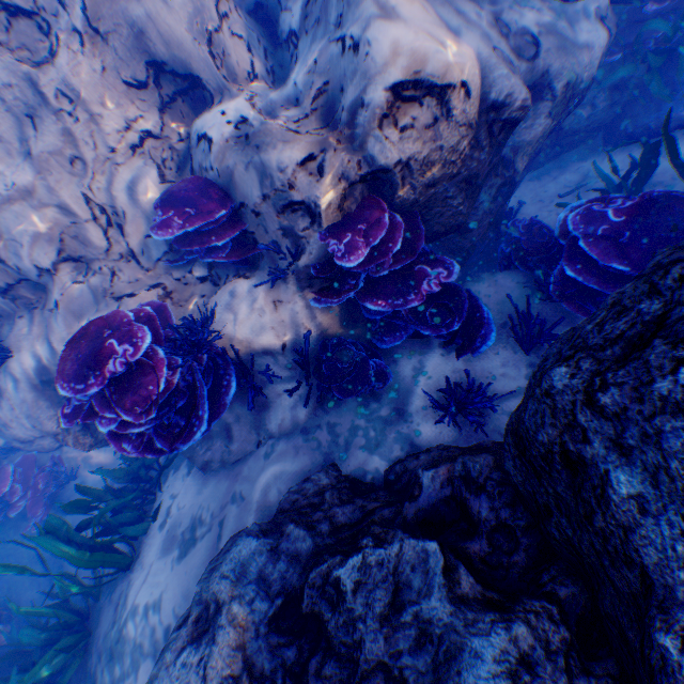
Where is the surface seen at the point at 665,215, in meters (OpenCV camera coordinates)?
(2.91, -1.14, 3.08)

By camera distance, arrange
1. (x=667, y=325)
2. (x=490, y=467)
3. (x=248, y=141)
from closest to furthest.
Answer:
(x=667, y=325)
(x=490, y=467)
(x=248, y=141)

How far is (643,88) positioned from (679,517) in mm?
6670

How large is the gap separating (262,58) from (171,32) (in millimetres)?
1082

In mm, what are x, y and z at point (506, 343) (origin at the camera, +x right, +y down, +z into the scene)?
(1807, 18, 3768)

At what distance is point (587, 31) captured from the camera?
455 cm

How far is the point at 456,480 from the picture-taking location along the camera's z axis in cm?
244

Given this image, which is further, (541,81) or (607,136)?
(607,136)

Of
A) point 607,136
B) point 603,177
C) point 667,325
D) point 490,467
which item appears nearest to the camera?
point 667,325

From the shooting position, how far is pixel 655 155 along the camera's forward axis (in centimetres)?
392

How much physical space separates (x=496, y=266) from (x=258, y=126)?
11.7 feet

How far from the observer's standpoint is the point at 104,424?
3256 mm

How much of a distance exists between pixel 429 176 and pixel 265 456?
3350 mm

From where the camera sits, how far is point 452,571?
2.07m

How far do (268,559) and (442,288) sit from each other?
2.98 m

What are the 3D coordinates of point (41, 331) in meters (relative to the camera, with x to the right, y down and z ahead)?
(-4.11, -0.14, 4.67)

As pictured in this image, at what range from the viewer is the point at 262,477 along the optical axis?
342 centimetres

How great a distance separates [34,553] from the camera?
6070 mm

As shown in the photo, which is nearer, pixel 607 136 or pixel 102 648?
pixel 102 648

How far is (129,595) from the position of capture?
3852mm

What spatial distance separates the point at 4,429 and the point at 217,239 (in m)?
5.83

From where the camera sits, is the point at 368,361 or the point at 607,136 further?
the point at 607,136

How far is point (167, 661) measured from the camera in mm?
2475
